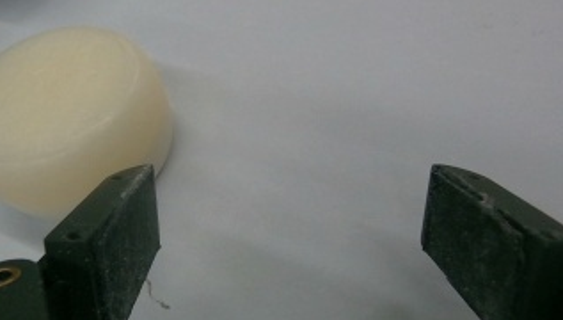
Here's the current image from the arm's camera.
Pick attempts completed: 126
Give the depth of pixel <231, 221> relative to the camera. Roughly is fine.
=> about 0.12 m
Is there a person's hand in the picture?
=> No, there isn't
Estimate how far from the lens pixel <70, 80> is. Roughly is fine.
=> about 0.12 m
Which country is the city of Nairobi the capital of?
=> Nairobi is the capital of Kenya.
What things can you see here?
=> A cream-coloured round object, dark gripper fingers, a pale surface
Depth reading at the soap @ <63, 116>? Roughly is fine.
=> about 0.11 m
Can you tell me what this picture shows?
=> A pair of dark gripper fingers is held open over a pale surface, with a smooth, cream-coloured round object near the left one.
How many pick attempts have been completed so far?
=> 126 pick attempts have been completed.
